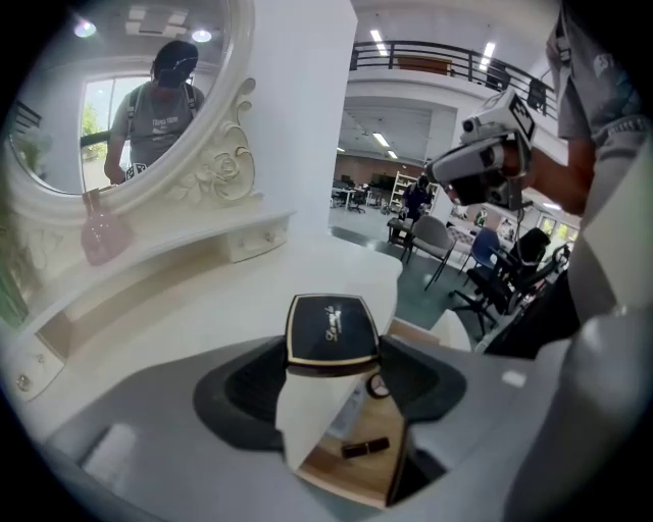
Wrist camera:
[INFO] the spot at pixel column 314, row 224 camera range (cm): 83
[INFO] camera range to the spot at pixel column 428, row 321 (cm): 129
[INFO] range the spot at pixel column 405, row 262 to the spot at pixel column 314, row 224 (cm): 188
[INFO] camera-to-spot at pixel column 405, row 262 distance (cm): 222
